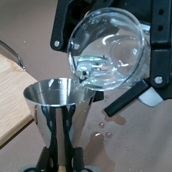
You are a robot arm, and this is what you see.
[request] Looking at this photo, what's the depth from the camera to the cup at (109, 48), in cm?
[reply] roughly 12.5 centimetres
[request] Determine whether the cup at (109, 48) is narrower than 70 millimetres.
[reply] yes
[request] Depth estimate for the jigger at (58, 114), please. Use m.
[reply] roughly 0.108 metres
